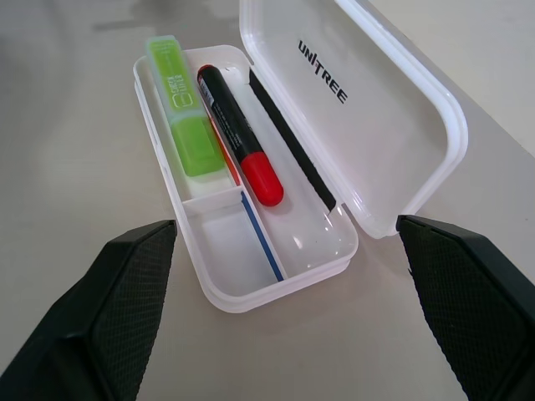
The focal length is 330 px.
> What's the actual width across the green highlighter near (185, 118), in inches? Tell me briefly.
Maybe 1.1 inches.
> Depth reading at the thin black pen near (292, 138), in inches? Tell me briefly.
Looks like 8.9 inches.
